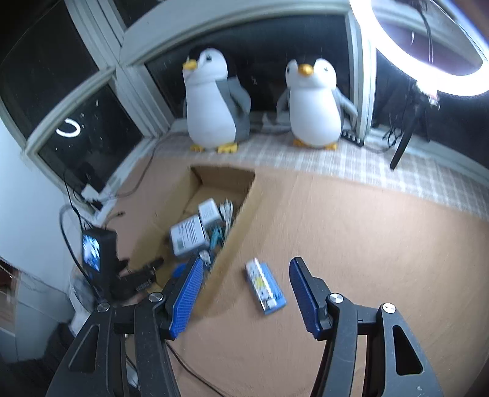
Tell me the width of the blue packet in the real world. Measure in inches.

1.5 in

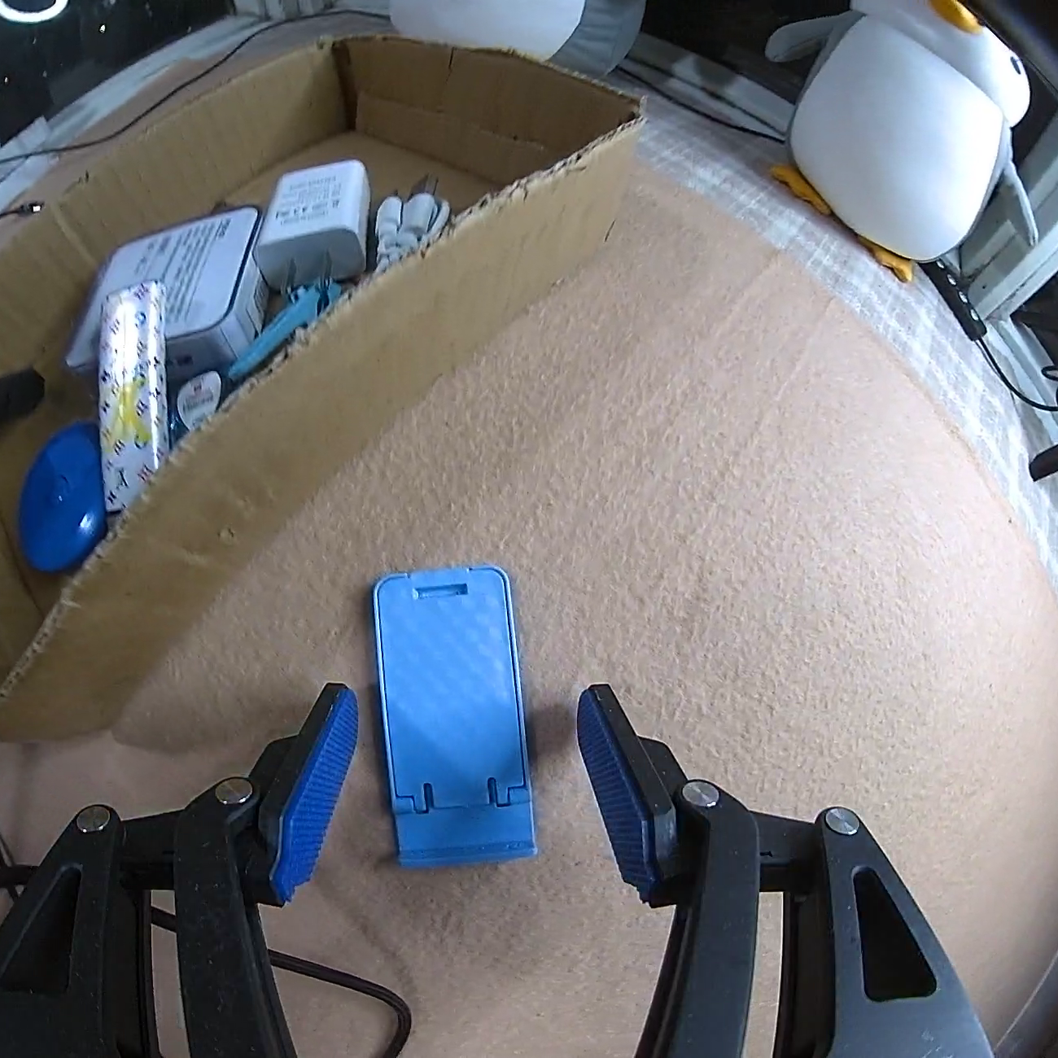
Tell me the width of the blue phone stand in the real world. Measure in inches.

1.5 in

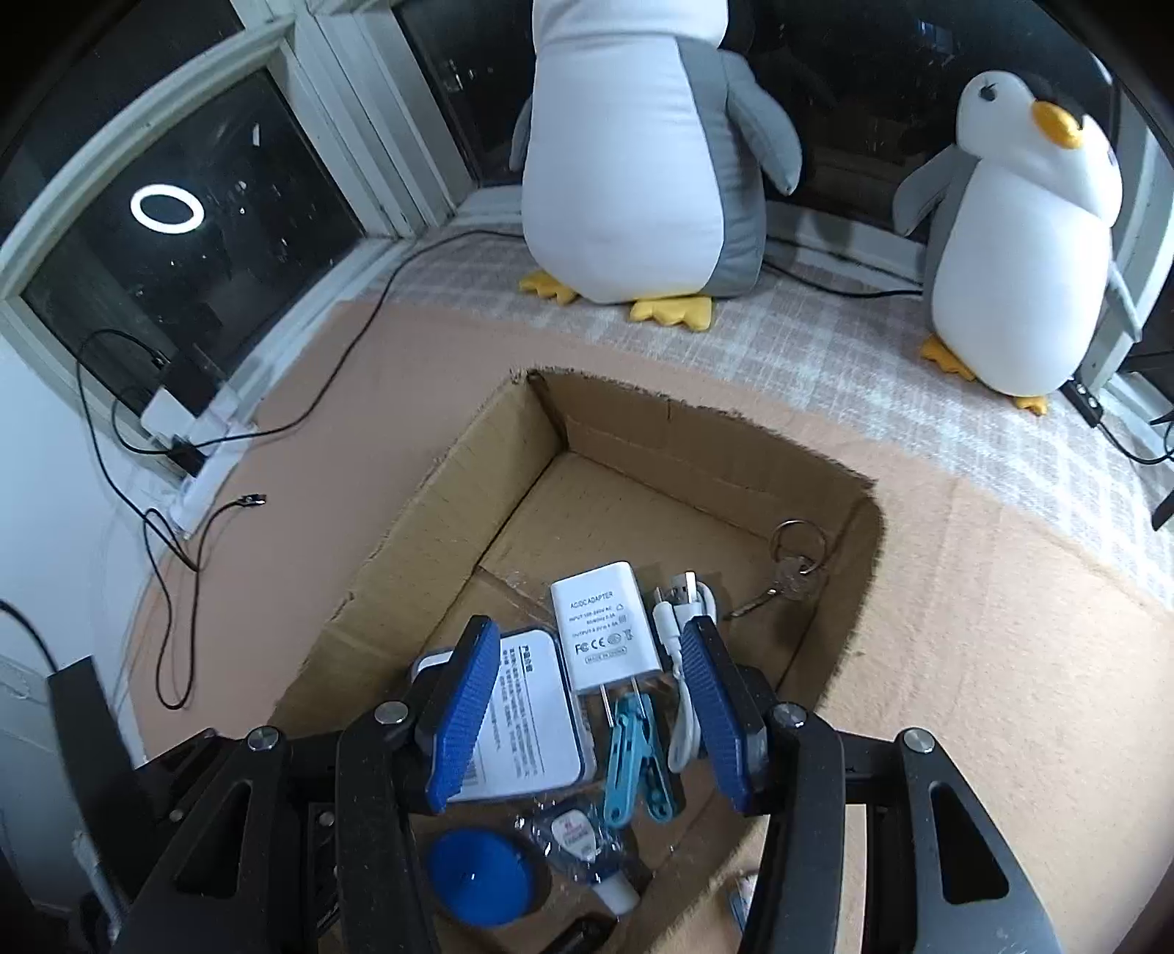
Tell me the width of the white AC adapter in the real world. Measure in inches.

1.4 in

